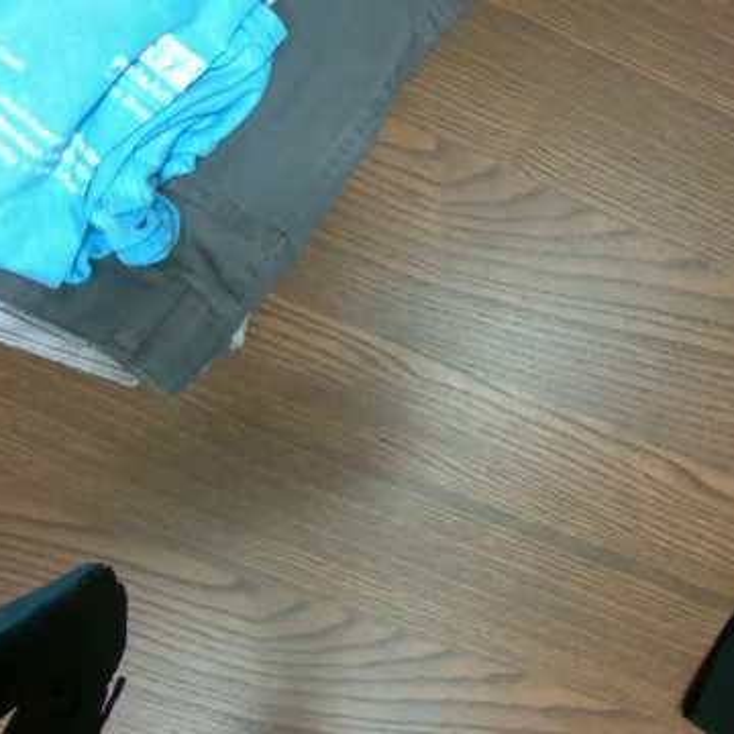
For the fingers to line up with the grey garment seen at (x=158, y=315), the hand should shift 130 millimetres to the left.
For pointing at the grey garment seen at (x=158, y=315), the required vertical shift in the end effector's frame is down.
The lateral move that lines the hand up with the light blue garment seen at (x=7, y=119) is 184 millimetres to the left.
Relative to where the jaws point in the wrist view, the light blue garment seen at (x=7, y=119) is 45 millimetres up.
